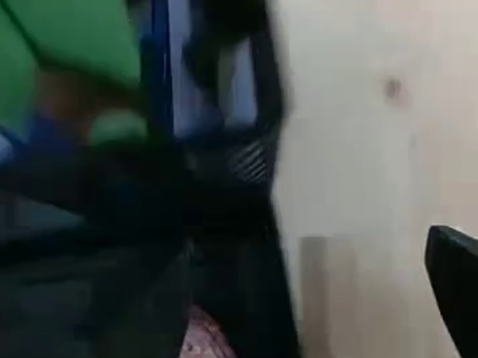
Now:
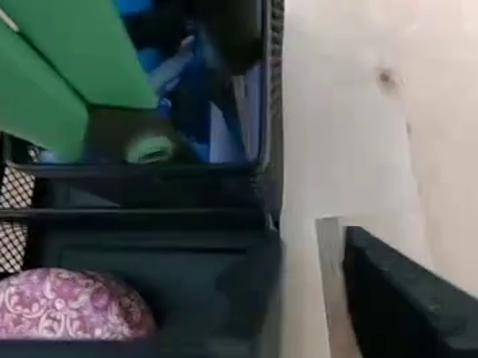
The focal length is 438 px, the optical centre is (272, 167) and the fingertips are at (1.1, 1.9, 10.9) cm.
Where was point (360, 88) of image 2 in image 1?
[364, 97]
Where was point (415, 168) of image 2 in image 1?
[416, 184]
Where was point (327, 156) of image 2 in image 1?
[321, 167]
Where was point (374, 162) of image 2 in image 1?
[372, 177]
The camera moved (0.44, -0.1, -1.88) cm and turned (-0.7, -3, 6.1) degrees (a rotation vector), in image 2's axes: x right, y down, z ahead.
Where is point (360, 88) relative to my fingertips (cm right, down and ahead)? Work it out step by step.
Match in image 1: (364, 97)
Lens distortion: small
Corrected for the turn = (364, 97) rotated by (0.7, 3, -6.1) degrees = (380, 80)
Disparity in x = 380 − 360 = 20 px
Pixels from centre = 380 − 272 = 108 px
Depth = (focal length × move right − pixels from centre × move ahead) / disparity = (438 × 0.44 − 108 × (-1.88)) / 20 = (192.72 − (-203.04)) / 20 = 395.76 / 20 = 19.8 cm
Right of the camera = (x − centre x) × depth / focal length = (360 − 272) × 19.8 / 438 = 4.0 cm
Down from the camera = (y − centre y) × depth / focal length = (88 − 167) × 19.8 / 438 = -3.6 cm
Offset = (right, down, depth) − fingertips = (4.0, -3.6, 19.8) − (1.1, 1.9, 10.9) = (2.9, -5.5, 8.9) cm
Between the fingers? no
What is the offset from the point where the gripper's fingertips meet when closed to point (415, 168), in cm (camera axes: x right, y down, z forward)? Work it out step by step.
Match in image 1: (416, 184)
Lens distortion: small
Corrected for the turn = (416, 184) rotated by (0.7, 3, -6.1) degrees = (443, 162)
Disparity in x = 443 − 415 = 28 px
Pixels from centre = 443 − 272 = 171 px
Depth = (focal length × move right − pixels from centre × move ahead) / disparity = (438 × 0.44 − 171 × (-1.88)) / 28 = (192.72 − (-321.48)) / 28 = 514.2 / 28 = 18.4 cm
Right of the camera = (x − centre x) × depth / focal length = (415 − 272) × 18.4 / 438 = 6.0 cm
Down from the camera = (y − centre y) × depth / focal length = (168 − 167) × 18.4 / 438 = 0.0 cm
Offset = (right, down, depth) − fingertips = (6.0, 0.0, 18.4) − (1.1, 1.9, 10.9) = (4.9, -1.9, 7.5) cm
Between the fingers? no
